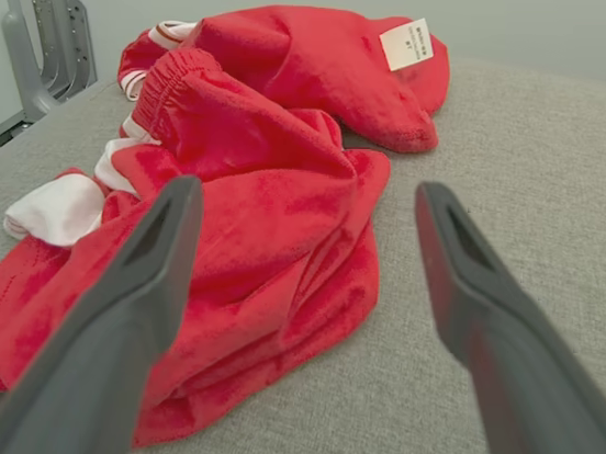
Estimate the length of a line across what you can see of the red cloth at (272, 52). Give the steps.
Physical size ≈ 21.3 cm
Edges: (159, 25), (446, 95)
Size in pixels = sqrt((446 - 159)^2 + (95 - 25)^2) = 295 px
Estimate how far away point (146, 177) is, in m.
0.226
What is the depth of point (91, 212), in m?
0.234
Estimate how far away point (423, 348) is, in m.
0.223
